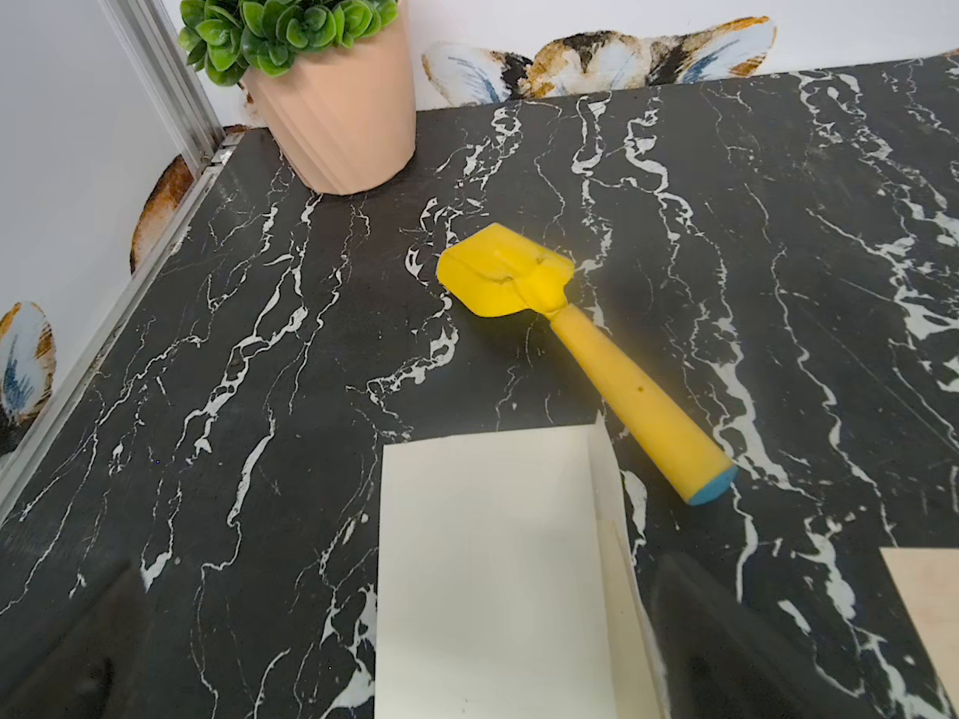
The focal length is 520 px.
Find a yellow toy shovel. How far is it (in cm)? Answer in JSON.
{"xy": [504, 275], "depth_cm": 30.1}
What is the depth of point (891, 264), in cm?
28.6
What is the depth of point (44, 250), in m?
0.424
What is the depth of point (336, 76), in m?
0.349
